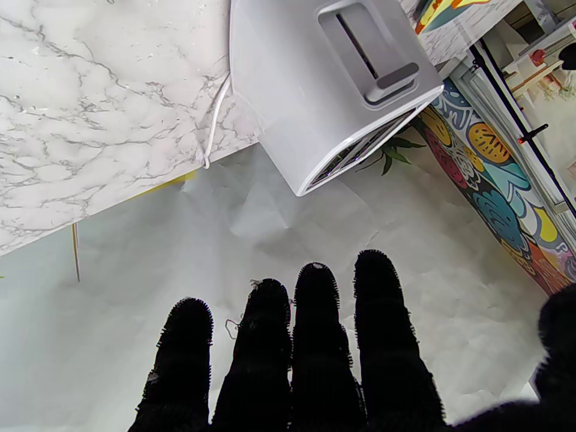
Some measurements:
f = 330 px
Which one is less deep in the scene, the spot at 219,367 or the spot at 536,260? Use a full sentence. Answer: Looking at the spot at 219,367 and the spot at 536,260, the camera sits closer to the spot at 219,367.
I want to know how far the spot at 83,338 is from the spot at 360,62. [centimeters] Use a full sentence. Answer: The straight-line distance between the spot at 83,338 and the spot at 360,62 is 75 centimeters.
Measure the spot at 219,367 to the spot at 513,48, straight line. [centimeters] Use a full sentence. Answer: Measured in 3D, the distance from the spot at 219,367 to the spot at 513,48 is 281 centimeters.
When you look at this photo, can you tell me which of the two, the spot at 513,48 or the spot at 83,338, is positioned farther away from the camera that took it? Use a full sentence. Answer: Of the two, the spot at 513,48 and the spot at 83,338, the farther is the spot at 513,48.
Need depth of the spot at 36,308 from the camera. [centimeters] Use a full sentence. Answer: The estimated depth of the spot at 36,308 from the camera is 68 centimeters.
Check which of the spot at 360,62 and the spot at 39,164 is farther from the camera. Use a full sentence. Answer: Ranking the spot at 360,62 and the spot at 39,164 by depth, the farther comes out as the spot at 39,164.
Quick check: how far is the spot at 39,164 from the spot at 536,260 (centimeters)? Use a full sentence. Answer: Measured point to point, the spot at 39,164 and the spot at 536,260 are 140 centimeters apart.
